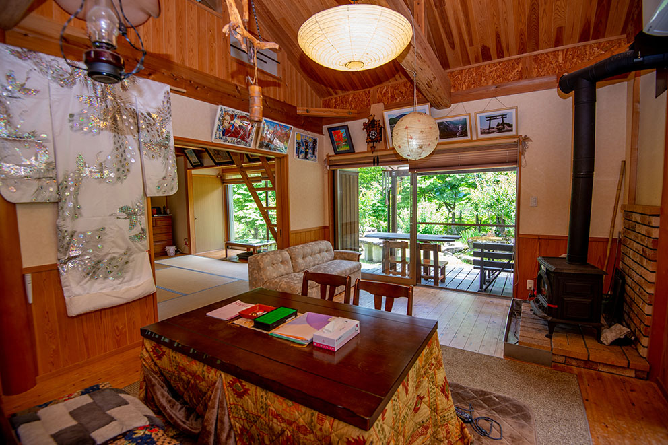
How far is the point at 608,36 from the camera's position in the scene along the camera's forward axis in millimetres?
3434

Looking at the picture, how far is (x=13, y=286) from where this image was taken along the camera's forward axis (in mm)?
2289

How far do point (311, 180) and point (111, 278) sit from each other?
3.21 meters

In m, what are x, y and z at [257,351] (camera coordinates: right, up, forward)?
(-0.35, -0.60, 1.43)

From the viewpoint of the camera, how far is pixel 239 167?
20.2 ft

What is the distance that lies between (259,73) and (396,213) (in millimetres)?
2929

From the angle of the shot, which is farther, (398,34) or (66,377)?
(66,377)

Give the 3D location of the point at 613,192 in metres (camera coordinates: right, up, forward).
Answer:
(3.18, 0.34, 3.50)

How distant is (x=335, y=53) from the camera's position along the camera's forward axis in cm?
155

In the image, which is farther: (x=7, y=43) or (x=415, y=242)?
(x=415, y=242)

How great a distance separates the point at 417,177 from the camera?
15.8ft

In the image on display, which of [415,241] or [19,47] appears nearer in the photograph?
[19,47]

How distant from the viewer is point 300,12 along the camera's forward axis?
3969mm

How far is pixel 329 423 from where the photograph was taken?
3.59 ft

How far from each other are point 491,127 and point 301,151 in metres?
2.78

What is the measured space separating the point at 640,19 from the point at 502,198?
287 centimetres

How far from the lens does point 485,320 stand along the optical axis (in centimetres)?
360

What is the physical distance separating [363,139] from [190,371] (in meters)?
4.32

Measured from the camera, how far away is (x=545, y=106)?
3799 mm

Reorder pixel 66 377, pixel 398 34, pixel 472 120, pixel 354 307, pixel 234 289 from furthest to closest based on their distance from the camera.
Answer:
1. pixel 234 289
2. pixel 472 120
3. pixel 66 377
4. pixel 354 307
5. pixel 398 34

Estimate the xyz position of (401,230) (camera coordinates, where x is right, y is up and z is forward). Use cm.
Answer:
(112, -14, 516)

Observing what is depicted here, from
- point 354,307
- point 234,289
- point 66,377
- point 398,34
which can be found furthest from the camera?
point 234,289

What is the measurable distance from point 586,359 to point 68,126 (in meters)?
4.60
